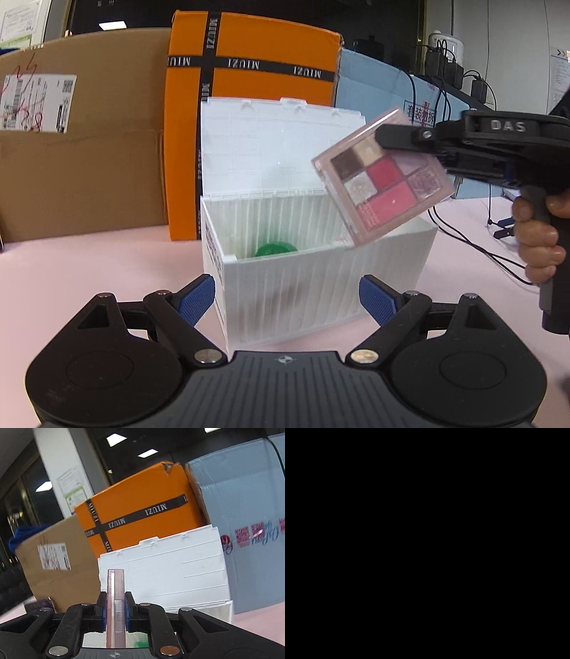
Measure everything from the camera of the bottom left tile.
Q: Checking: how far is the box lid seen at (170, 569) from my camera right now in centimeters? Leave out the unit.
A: 26.0
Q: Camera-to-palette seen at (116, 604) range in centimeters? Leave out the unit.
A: 11.5
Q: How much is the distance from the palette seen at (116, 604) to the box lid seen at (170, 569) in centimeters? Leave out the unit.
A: 15.5
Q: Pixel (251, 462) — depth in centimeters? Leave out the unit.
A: 23.9
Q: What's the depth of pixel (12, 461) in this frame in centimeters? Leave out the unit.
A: 256.2
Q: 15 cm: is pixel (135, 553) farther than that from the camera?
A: yes
